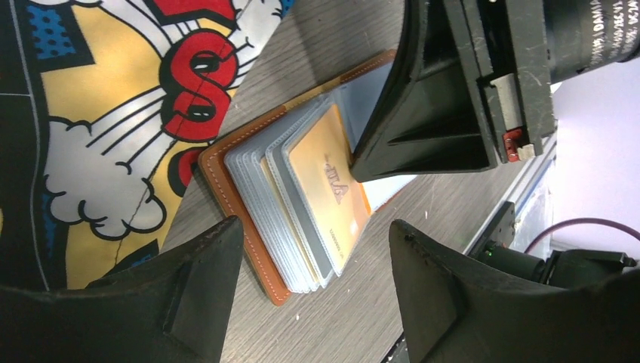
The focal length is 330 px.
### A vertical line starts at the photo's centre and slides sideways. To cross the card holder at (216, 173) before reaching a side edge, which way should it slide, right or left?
left

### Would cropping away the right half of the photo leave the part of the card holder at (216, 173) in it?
yes

